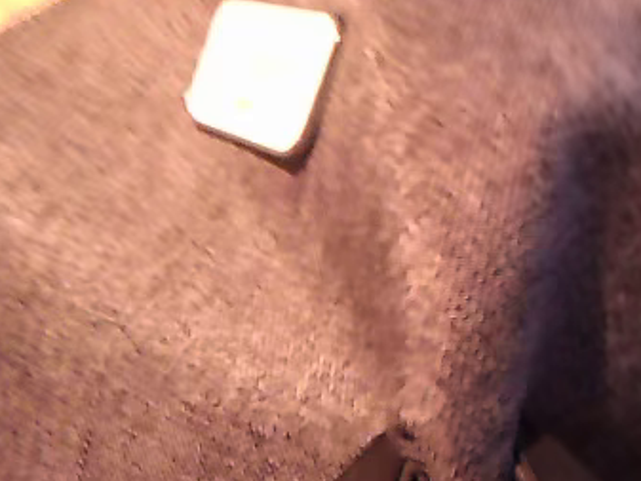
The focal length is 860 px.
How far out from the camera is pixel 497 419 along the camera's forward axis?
0.12 metres

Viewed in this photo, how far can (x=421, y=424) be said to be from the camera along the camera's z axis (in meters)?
0.12

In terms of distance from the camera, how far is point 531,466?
105mm

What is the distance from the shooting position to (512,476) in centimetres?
10.7
